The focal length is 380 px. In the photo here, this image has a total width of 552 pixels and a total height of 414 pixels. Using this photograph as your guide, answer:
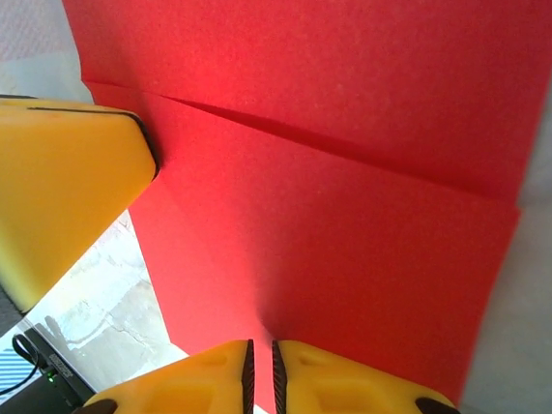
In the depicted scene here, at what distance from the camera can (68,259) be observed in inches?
2.71

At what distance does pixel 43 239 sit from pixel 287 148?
0.151 ft

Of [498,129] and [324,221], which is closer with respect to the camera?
[498,129]

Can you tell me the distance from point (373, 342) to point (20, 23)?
0.122 meters

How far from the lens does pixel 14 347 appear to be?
0.420 metres

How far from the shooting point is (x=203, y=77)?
0.219 ft

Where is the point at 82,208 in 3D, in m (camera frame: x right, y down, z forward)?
(-0.037, 0.000, 0.071)

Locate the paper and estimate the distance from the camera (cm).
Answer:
(340, 175), 5.8 cm

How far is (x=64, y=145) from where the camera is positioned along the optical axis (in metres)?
0.068

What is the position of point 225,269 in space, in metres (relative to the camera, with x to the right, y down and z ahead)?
(-0.012, 0.015, 0.091)

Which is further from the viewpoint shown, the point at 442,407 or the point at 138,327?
the point at 138,327

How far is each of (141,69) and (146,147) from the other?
0.054 ft

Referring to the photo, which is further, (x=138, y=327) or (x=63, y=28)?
(x=138, y=327)

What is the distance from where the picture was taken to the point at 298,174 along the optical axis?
0.063m

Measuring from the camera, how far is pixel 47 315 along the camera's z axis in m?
0.313

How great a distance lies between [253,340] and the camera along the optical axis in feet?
0.302

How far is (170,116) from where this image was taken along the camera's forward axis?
7.7 centimetres

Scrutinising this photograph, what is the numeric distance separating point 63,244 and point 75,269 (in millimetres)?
134
